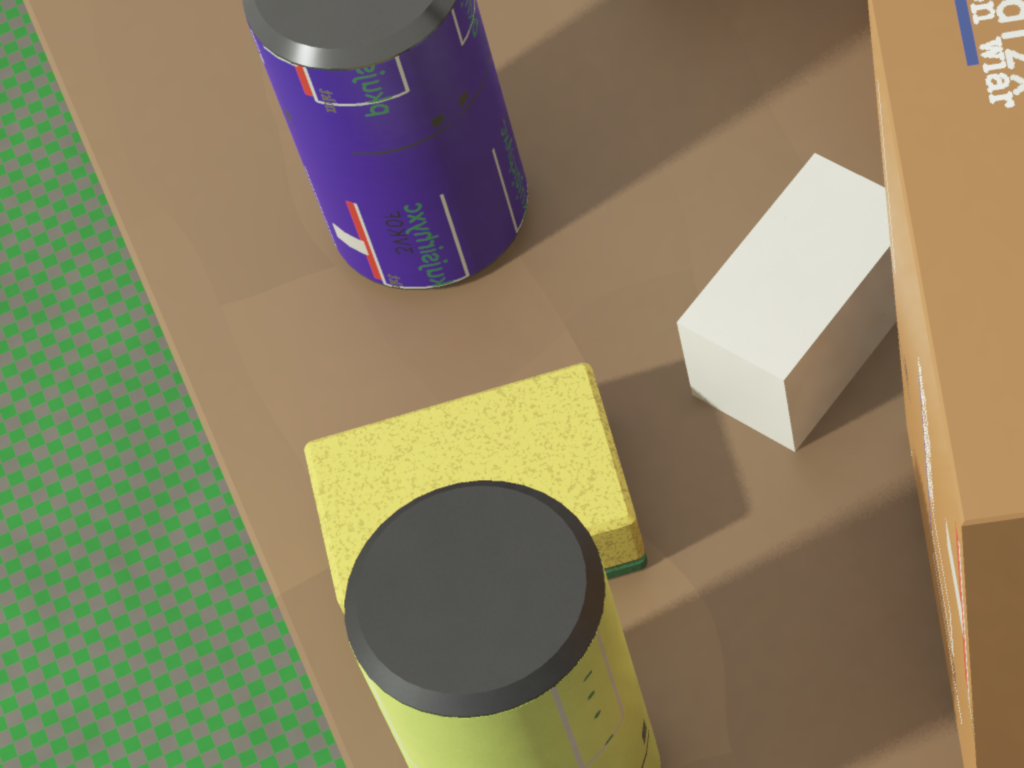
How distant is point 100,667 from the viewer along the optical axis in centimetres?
183.1

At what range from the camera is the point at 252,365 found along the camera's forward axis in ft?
2.851

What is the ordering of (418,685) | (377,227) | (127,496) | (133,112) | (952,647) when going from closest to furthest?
(418,685) < (952,647) < (377,227) < (133,112) < (127,496)

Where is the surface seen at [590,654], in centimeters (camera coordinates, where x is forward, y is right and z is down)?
(66.7, 1.9, 6.6)

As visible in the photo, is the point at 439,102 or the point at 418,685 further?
the point at 439,102

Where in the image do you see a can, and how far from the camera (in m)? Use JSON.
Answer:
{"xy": [495, 635], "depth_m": 0.664}

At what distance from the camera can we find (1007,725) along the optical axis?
2.141ft

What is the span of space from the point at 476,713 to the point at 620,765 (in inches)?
2.90

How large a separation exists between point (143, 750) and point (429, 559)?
115.2cm

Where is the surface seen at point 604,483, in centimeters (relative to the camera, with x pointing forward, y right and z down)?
(78.8, 2.7, 2.9)

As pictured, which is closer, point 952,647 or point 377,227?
point 952,647

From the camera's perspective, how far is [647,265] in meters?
0.863

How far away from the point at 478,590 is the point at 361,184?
191 mm

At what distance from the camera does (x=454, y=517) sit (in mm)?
684

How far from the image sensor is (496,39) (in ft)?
3.028

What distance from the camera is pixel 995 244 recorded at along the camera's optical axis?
1.977 feet

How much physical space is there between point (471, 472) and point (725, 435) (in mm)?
82

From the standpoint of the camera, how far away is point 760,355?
2.592 feet
